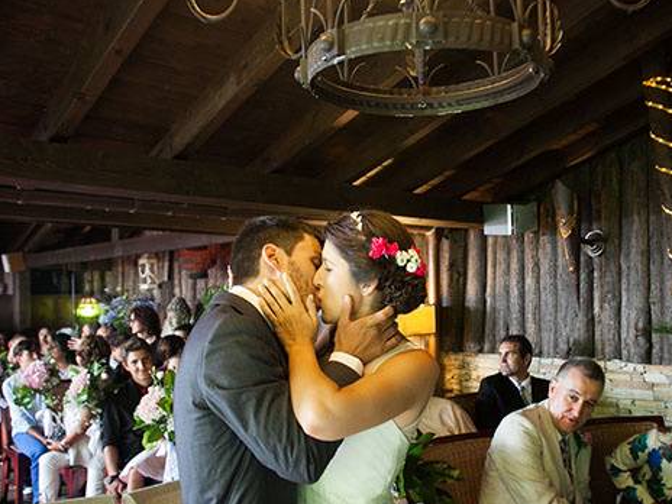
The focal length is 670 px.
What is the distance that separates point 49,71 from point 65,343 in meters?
4.78

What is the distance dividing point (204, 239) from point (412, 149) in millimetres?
4840

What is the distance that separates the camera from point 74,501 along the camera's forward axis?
232 cm

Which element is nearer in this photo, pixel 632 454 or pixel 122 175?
pixel 632 454

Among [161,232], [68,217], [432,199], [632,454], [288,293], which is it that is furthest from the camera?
[161,232]

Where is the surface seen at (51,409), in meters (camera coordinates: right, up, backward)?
(-2.33, -1.30, -5.64)

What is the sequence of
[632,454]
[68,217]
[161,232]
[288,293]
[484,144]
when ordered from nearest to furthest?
[288,293]
[632,454]
[484,144]
[68,217]
[161,232]

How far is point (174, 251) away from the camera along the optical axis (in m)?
13.7

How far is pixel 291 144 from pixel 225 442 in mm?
4539

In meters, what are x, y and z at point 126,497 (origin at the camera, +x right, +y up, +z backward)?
(-0.74, -0.87, -2.40)

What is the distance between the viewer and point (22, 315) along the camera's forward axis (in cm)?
1480

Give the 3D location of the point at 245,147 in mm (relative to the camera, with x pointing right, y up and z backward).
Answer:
(-812, 949, -6219)

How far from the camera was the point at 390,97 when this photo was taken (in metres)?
2.25

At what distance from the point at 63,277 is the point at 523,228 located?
1150 centimetres

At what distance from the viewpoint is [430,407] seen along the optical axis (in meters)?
4.09

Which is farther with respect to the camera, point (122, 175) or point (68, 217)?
point (68, 217)

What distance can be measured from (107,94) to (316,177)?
95.8 inches

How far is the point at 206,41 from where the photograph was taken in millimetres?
4798

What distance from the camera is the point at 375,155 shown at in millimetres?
6420

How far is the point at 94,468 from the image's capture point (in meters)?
5.07

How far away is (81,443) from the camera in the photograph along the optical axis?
5.32 meters

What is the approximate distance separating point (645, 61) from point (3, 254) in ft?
42.7

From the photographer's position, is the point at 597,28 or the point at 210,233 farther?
the point at 210,233
